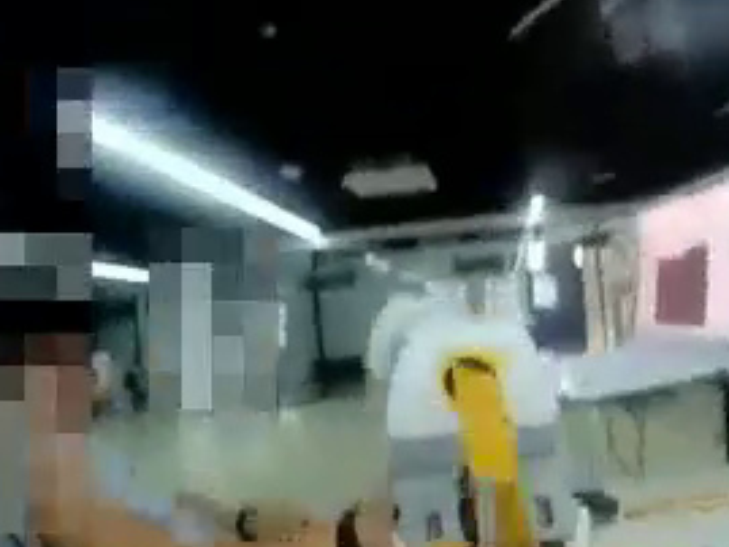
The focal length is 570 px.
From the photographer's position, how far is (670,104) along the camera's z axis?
0.68 metres

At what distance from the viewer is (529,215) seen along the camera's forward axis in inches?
211.02

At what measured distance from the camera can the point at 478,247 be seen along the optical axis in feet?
17.86

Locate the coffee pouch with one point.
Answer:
[494, 523]

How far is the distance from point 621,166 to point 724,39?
26.7cm

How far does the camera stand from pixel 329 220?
5.84 meters

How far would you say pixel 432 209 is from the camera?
18.520 feet

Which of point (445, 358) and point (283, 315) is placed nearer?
point (445, 358)

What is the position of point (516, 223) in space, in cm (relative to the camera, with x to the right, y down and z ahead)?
(145.3, -48.8, 539.0)

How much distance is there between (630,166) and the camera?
2.568ft

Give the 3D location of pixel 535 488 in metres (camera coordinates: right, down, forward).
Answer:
(0.066, 0.088, 0.214)

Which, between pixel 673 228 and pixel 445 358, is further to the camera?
pixel 673 228

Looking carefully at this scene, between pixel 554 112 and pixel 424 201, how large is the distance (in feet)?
15.59

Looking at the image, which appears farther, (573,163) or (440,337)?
(573,163)

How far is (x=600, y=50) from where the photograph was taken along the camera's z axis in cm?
81.6

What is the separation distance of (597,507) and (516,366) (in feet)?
1.18

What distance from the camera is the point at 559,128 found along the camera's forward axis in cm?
94.1

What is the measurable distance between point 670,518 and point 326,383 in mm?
5113
